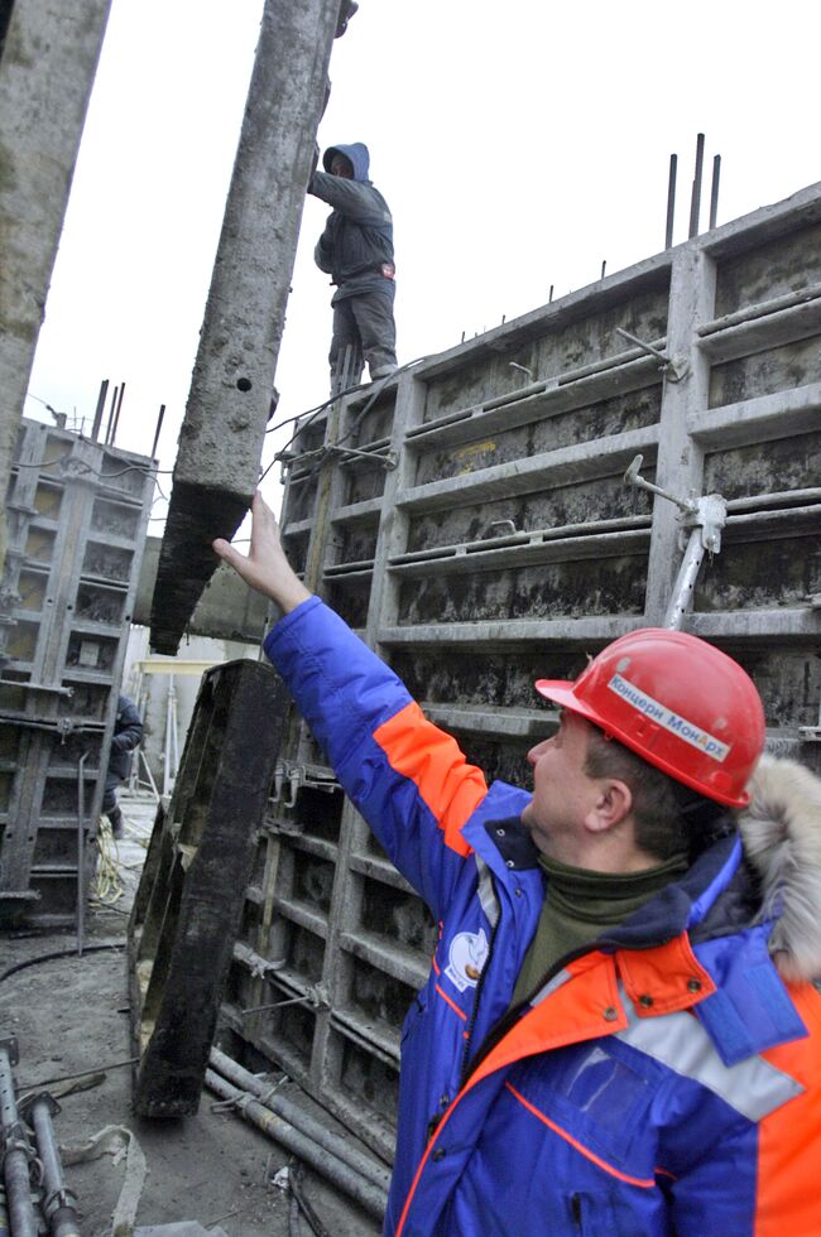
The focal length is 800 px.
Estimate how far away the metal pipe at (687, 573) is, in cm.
285.9
